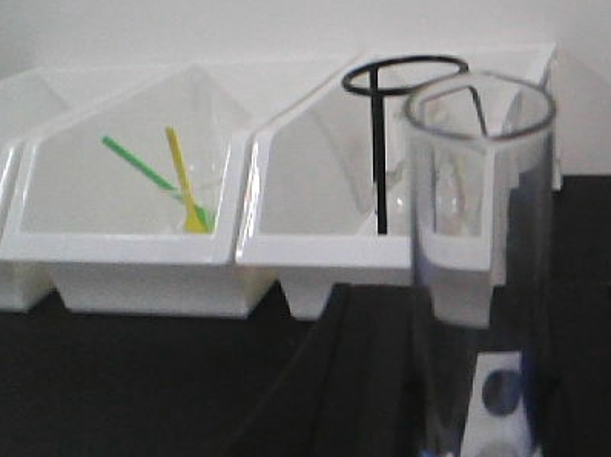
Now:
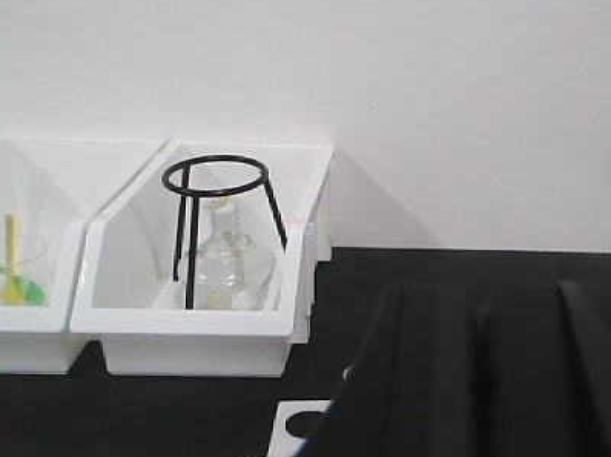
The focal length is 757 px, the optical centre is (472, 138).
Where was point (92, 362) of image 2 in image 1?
[278, 305]
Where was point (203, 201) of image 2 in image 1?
[390, 104]
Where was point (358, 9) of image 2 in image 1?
out of view
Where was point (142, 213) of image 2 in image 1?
[328, 128]
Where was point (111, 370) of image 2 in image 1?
[295, 314]
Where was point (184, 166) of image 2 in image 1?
[371, 69]
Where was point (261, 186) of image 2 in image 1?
[467, 91]
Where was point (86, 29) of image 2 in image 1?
out of view
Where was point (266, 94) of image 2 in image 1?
out of view
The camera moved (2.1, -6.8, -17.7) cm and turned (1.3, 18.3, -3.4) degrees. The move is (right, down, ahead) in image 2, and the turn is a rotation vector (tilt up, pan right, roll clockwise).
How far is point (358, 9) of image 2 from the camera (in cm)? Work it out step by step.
Same point in image 1: out of view, so can't triangulate
Depth ≈ 70.1 cm
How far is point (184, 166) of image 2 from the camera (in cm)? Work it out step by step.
Same point in image 1: (371, 69)
Lens distortion: small
Corrected for the turn = (371, 69) rotated by (-1.3, -18.3, 3.4) degrees = (110, 66)
Parallax in y = 66 − 166 = -100 px
Pixels from centre = 66 − 138 = -72 px
Depth = (focal length × move down − pixels from centre × move ahead) ÷ parallax = (757 × (-6.8) − (-72) × (-17.7)) ÷ (-100) = (-5147.6 − 1274.4) ÷ (-100) = -6422 ÷ (-100) = 64.2 cm
